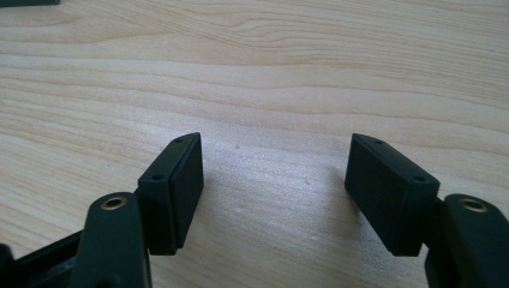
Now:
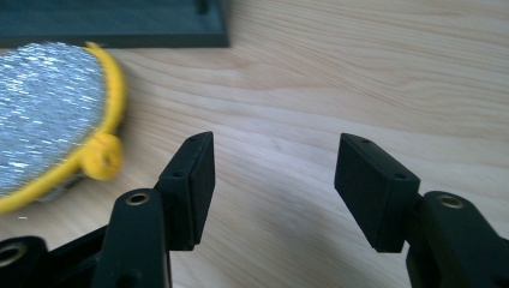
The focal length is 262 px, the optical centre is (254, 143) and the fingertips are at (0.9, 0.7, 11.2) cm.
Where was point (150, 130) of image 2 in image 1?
out of view
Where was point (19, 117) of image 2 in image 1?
out of view
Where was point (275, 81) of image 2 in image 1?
[105, 32]
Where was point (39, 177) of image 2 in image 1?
out of view
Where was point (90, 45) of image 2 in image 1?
out of view
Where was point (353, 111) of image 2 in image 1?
[187, 52]
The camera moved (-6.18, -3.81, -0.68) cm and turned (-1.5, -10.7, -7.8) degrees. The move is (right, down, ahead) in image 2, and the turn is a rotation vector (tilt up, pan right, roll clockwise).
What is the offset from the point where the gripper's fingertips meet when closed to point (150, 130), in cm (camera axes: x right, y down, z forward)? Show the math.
Match in image 1: out of view, so can't triangulate
Estimated depth ~ 16.3 cm
Right of the camera = (x - centre x) * depth / focal length = (150 - 254) * 16.3 / 262 = -6.5 cm
Down from the camera = (y - centre y) * depth / focal length = (130 - 143) * 16.3 / 262 = -0.8 cm
Offset = (right, down, depth) - fingertips = (-6.5, -0.8, 16.3) - (0.9, 0.7, 11.2) = (-7.4, -1.5, 5.1) cm
Between the fingers? no
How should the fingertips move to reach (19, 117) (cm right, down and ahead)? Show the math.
Match in image 1: out of view, so can't triangulate
Estimated depth ~ 14.0 cm
Right of the camera = (x - centre x) * depth / focal length = (19 - 254) * 14.0 / 262 = -12.6 cm
Down from the camera = (y - centre y) * depth / focal length = (117 - 143) * 14.0 / 262 = -1.4 cm
Offset = (right, down, depth) - fingertips = (-12.6, -1.4, 14.0) - (0.9, 0.7, 11.2) = (-13.5, -2.1, 2.8) cm
Between the fingers? no
